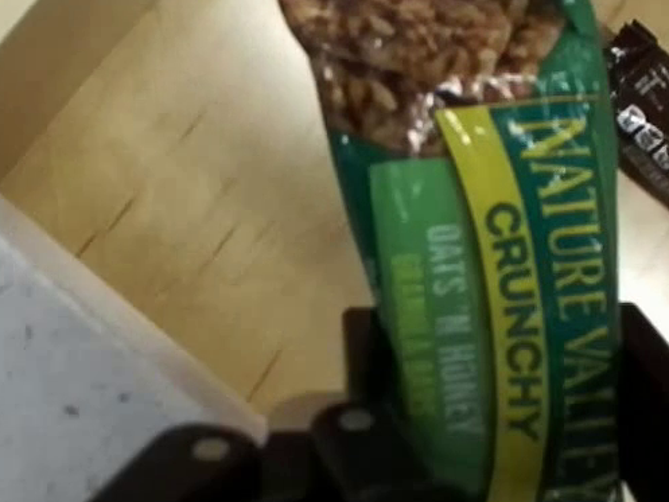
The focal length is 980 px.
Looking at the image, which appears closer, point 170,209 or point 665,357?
point 665,357

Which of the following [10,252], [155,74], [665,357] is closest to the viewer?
[665,357]

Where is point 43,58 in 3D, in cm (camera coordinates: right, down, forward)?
(-8.8, -5.8, 29.5)

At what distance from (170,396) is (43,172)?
0.175m

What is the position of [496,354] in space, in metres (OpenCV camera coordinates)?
(0.024, 0.016, 0.148)

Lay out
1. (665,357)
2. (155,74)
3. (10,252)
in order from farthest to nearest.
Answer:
(155,74), (10,252), (665,357)

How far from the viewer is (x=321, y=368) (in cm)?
35.2

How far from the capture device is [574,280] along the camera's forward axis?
14.7 cm

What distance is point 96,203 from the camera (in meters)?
0.349

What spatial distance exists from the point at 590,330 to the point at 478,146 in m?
0.033

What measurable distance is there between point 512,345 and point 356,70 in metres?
0.048

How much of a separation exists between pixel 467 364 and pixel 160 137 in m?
0.224

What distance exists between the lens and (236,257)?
0.351m

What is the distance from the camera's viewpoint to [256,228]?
351 mm

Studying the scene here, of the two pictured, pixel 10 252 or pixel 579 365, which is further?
pixel 10 252

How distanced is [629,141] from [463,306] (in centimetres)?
20.4

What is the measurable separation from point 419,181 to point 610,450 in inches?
2.05

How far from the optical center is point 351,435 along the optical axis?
0.124 metres

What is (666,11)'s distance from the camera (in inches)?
13.89

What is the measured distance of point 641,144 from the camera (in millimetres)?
327

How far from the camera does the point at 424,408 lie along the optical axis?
0.150m

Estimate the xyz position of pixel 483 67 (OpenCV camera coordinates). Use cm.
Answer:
(2.2, -2.7, 14.6)

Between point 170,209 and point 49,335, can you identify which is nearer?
point 49,335
